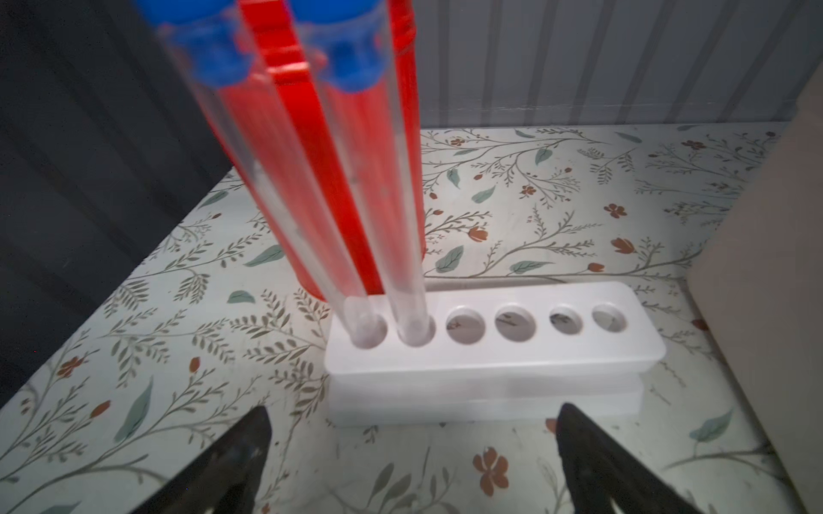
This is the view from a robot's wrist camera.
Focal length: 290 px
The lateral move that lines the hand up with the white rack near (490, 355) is 3.3 centimetres to the right.
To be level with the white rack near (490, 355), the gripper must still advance 2.7 centimetres.
